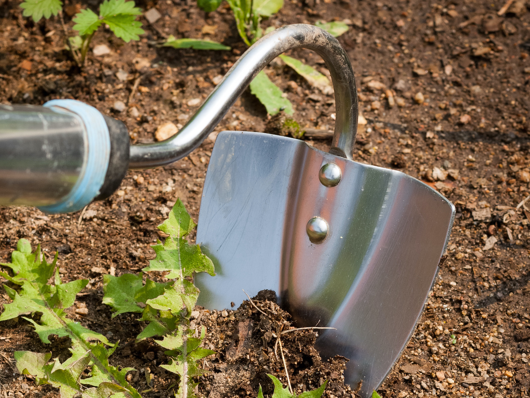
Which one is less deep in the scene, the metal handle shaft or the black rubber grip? black rubber grip
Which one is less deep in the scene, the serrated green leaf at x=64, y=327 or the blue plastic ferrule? blue plastic ferrule
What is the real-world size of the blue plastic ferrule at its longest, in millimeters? 43
